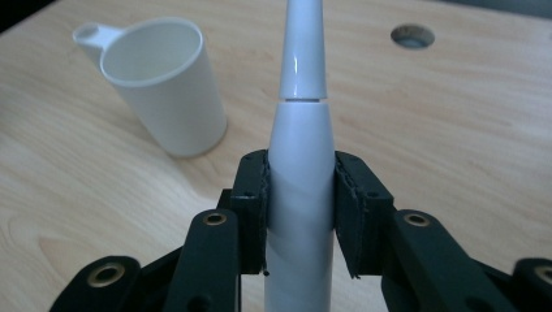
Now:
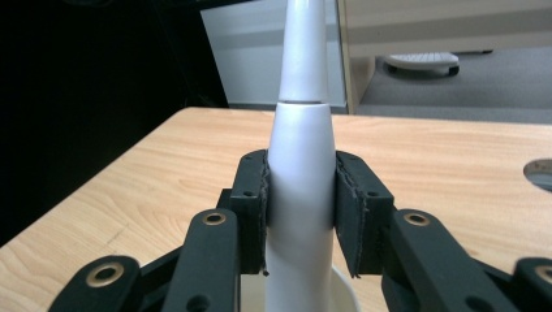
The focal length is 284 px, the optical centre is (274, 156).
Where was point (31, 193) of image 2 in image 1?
out of view
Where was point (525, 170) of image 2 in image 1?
[393, 35]
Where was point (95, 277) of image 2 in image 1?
on the gripper
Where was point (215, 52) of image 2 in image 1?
out of view
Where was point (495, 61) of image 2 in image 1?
out of view
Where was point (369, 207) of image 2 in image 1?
on the gripper
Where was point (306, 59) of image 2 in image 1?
moved
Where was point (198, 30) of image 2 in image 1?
out of view
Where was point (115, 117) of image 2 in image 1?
out of view
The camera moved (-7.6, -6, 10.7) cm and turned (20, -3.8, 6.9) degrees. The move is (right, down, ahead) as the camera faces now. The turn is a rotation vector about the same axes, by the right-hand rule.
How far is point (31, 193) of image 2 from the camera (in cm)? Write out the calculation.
Same point in image 1: out of view, so can't triangulate
Depth ≈ 99.1 cm
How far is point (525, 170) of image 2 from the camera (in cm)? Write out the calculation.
Same point in image 1: (393, 35)
Lens distortion: small
Corrected for the turn = (393, 35) rotated by (-20, 3.8, -6.9) degrees = (395, 126)
Disparity in x = 395 - 525 = -130 px
Pixels from centre = 395 - 274 = 121 px
Depth = (focal length * move right - pixels from centre * move ahead) / disparity = (284 * (-7.6) - 121 * 10.7) / (-130) = (-2158.4 - 1294.7) / (-130) = -3453.1 / (-130) = 26.6 cm
